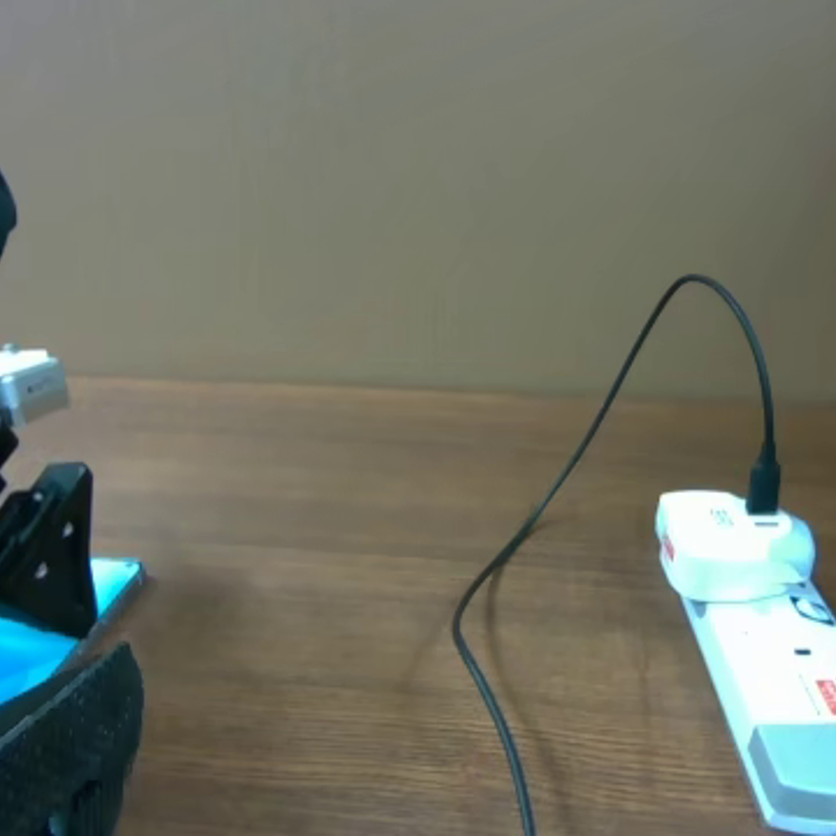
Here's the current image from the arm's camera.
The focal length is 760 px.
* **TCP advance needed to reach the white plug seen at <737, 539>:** 22.8 cm.
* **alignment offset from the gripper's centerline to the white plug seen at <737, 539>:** Right 10.9 cm / down 13.0 cm.
